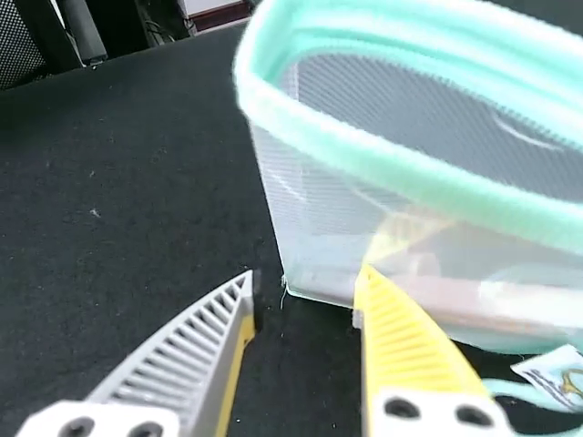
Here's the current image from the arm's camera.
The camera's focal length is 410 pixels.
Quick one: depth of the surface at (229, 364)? Around 101 mm.
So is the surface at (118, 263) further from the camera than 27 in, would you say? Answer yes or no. No.
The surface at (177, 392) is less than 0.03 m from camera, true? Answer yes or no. No.
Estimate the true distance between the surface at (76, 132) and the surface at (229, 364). Around 329 mm, point to point.
